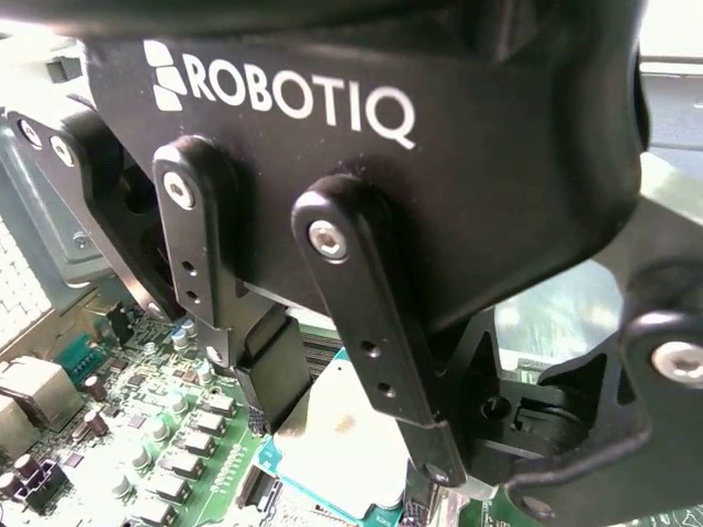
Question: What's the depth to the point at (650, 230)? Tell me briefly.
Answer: 2.5in, roughly.

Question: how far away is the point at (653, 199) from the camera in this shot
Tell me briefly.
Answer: About 2.4in.

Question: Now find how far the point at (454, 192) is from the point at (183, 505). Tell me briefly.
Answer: roughly 6.9in

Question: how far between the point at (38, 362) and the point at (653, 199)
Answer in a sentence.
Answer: It comes to 9.4in.

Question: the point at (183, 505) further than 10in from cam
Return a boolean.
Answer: False

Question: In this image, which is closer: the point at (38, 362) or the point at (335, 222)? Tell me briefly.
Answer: The point at (335, 222), it seems.

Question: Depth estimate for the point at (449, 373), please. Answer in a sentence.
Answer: Its depth is about 3.8in.

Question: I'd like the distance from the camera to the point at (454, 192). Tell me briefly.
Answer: Close to 2.4in.

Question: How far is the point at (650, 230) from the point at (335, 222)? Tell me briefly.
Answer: Best guess: 1.8in.

